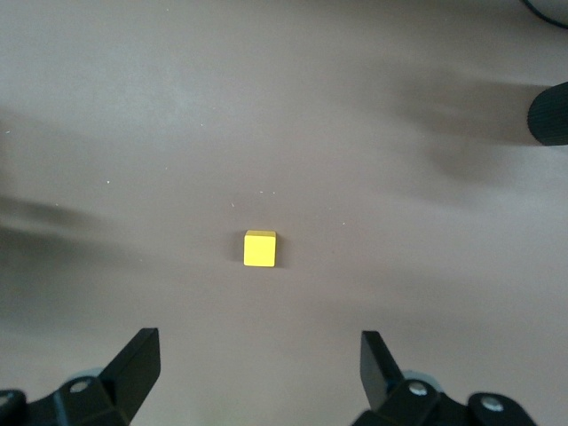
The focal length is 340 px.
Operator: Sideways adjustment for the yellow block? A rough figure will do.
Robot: left 3 centimetres
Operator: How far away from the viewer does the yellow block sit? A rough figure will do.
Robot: 55 centimetres
